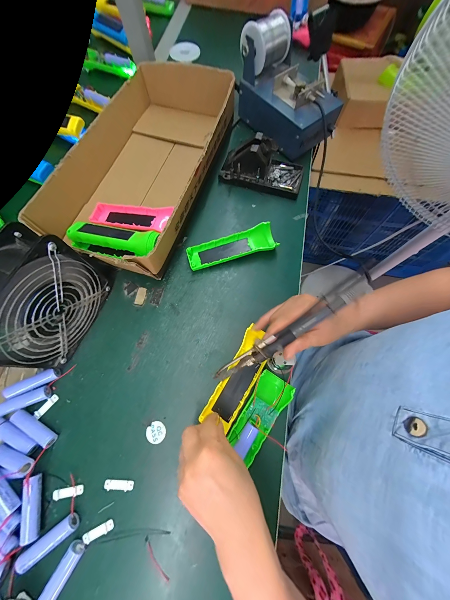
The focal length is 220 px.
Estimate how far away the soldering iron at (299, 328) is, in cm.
24.4
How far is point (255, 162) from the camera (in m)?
0.380
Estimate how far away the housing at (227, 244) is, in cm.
38.3
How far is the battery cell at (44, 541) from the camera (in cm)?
26.0
